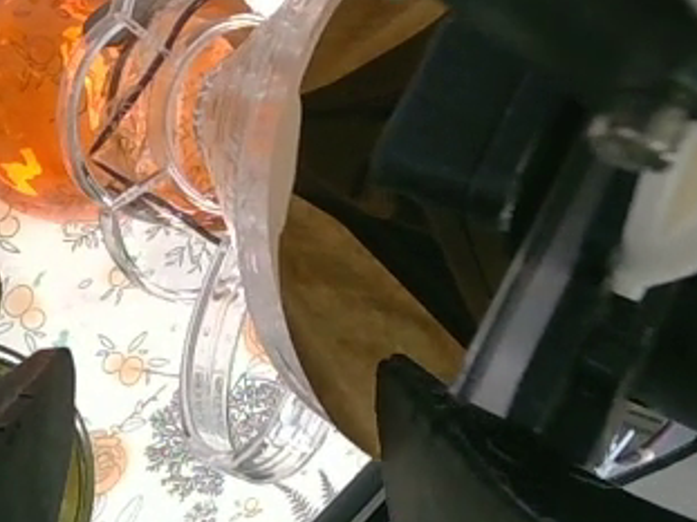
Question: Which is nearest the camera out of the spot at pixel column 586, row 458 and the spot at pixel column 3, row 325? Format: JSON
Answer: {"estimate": "spot at pixel column 586, row 458"}

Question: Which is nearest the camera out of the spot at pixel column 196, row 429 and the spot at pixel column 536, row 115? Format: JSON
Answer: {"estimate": "spot at pixel column 536, row 115"}

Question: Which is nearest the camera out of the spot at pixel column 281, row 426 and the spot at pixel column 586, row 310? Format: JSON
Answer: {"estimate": "spot at pixel column 586, row 310"}

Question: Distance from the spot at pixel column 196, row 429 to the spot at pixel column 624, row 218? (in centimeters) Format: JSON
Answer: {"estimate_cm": 31.3}

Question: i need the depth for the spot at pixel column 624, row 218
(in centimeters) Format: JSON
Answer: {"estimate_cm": 9.4}

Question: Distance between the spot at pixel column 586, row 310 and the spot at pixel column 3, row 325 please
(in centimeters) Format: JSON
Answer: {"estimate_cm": 27.5}

